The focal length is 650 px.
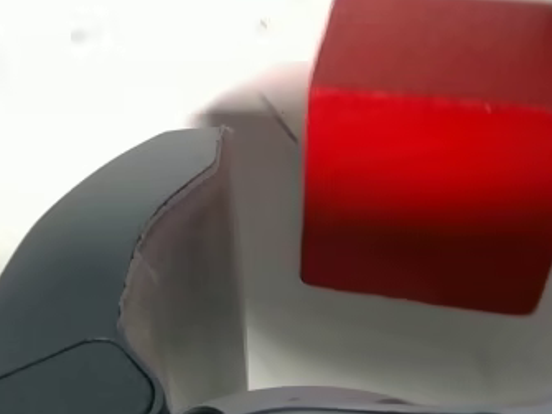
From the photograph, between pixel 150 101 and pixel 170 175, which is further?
pixel 150 101

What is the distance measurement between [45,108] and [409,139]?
0.313 ft

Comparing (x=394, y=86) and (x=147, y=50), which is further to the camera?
(x=147, y=50)

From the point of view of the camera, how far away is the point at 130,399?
0.222ft

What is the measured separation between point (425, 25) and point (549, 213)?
3.7 cm

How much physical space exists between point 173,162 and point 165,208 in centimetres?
1.4

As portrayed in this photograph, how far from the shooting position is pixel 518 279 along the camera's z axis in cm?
10.5

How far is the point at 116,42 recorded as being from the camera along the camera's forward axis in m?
0.137

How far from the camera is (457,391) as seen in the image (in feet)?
0.613

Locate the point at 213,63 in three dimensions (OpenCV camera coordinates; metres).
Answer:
(-0.013, -0.031, 0.136)

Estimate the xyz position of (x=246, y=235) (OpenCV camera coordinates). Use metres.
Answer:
(-0.008, 0.007, 0.165)

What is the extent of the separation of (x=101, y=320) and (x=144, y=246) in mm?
14

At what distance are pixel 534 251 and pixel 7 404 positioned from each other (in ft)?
0.255

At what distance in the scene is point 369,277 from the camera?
110 millimetres

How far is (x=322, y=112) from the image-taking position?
94 millimetres

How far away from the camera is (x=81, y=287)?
0.267 feet

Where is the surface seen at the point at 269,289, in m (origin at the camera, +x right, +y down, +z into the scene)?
(-0.002, 0.022, 0.176)

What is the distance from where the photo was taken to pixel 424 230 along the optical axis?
103 millimetres

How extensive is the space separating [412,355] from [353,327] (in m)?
0.018

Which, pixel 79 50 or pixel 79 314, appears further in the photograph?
pixel 79 50

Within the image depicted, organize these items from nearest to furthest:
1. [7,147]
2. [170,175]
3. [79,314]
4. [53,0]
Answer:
[79,314], [170,175], [53,0], [7,147]

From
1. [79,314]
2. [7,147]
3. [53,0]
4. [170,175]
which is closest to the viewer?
[79,314]

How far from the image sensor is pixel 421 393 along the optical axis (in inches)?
7.48
